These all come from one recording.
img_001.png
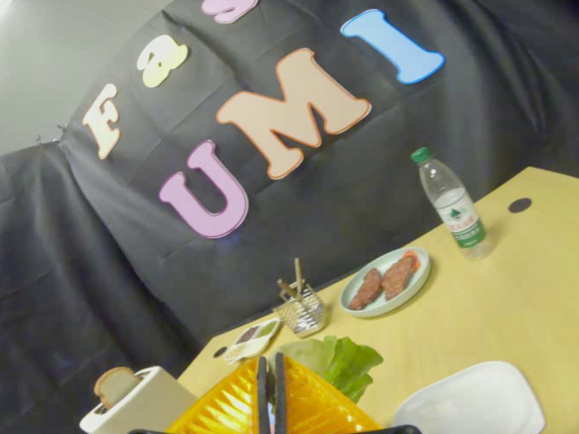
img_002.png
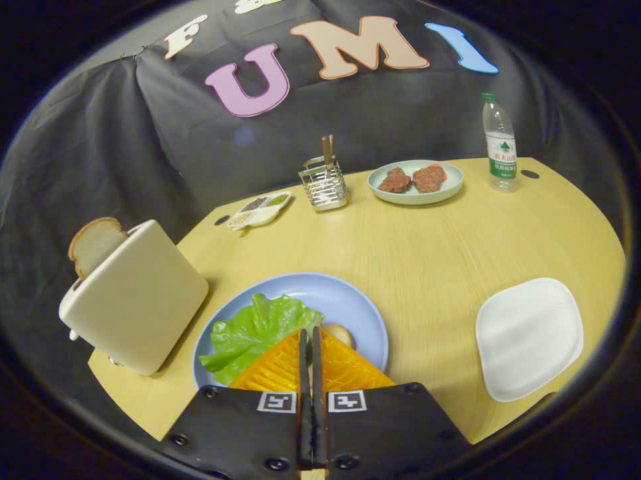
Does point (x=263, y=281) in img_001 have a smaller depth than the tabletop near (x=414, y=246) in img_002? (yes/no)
No
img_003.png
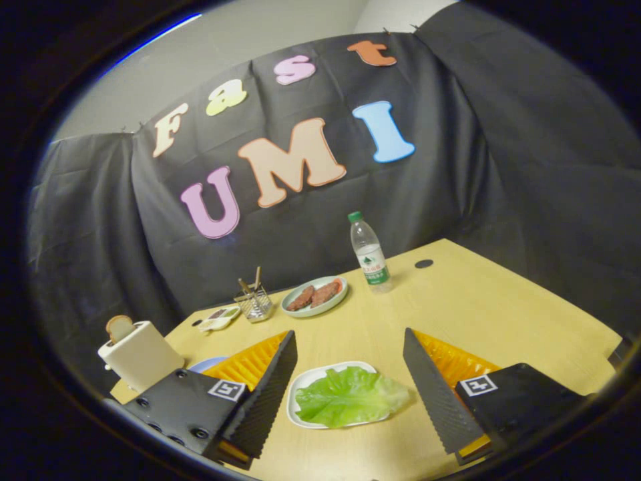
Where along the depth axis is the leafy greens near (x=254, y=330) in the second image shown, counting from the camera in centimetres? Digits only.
18.5
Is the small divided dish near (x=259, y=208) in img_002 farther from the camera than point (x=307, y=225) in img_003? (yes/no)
No
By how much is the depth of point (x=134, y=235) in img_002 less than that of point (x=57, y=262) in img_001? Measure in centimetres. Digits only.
60.7
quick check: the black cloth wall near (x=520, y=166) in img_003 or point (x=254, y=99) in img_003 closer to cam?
black cloth wall near (x=520, y=166) in img_003
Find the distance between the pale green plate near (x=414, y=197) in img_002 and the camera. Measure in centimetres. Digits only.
34.8
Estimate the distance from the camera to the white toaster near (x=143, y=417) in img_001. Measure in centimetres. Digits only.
29.4
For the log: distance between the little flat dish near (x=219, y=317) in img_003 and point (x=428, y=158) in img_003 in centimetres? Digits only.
106.5
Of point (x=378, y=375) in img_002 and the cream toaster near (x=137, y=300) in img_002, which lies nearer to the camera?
point (x=378, y=375) in img_002
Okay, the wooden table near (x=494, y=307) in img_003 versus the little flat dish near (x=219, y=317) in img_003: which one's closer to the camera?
wooden table
